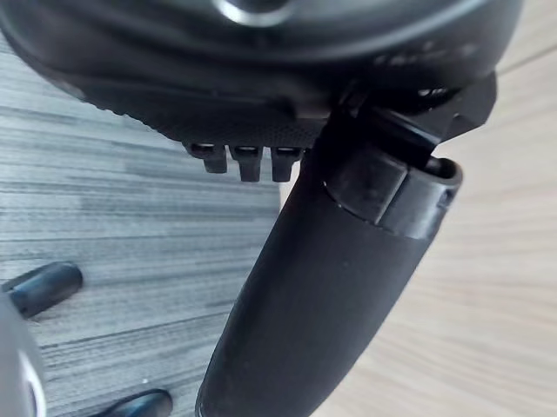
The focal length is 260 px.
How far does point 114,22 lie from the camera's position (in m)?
0.04

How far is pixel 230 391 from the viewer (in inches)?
2.56

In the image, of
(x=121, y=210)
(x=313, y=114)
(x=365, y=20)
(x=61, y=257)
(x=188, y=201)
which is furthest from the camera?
(x=188, y=201)

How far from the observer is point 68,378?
46.6 cm

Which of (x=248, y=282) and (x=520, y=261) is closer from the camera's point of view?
(x=248, y=282)

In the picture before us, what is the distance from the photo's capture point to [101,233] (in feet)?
1.70

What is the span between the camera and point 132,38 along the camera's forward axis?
0.04 meters

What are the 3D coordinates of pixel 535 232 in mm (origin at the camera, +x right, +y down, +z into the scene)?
(272, 13, 284)

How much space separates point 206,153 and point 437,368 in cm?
42.9

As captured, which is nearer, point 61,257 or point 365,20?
point 365,20

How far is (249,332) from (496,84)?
0.08 m

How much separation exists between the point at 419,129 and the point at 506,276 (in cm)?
35.3

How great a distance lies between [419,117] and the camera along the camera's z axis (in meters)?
0.05

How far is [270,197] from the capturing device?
734 millimetres

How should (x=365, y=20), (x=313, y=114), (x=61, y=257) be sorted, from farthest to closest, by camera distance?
(x=61, y=257) > (x=313, y=114) > (x=365, y=20)

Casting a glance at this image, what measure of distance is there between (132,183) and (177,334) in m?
0.34

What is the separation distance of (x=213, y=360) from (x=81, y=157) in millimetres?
611

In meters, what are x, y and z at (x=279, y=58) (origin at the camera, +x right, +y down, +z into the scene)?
(-0.001, -0.026, 0.041)

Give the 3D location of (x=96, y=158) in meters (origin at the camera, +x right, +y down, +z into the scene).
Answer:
(-0.387, -0.126, 0.529)

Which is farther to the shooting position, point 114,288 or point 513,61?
point 114,288

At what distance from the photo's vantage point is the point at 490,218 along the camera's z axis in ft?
1.04

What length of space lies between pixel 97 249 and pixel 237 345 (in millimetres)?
577

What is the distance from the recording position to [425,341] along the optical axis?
383 millimetres
